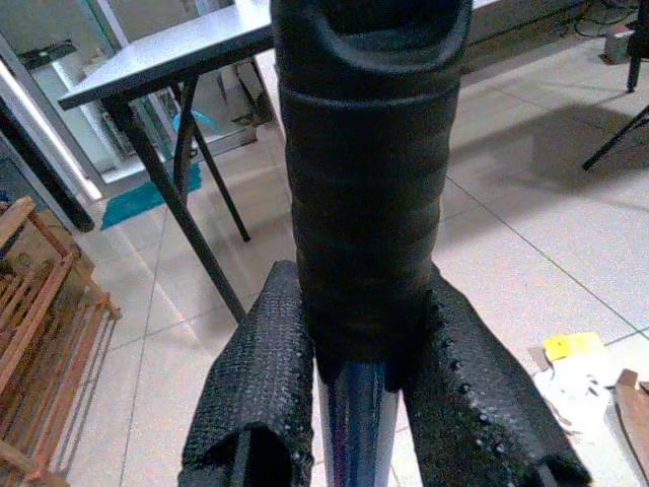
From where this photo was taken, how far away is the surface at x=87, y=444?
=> 972 millimetres.
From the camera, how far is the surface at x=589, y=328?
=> 839 millimetres.
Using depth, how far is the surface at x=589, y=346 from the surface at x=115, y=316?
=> 1292 millimetres.
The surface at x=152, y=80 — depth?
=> 662 millimetres.
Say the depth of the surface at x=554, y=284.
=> 942 millimetres.
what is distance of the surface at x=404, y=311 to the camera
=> 68 millimetres.
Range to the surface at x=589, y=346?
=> 771 millimetres.
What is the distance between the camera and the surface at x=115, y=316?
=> 1311 millimetres.
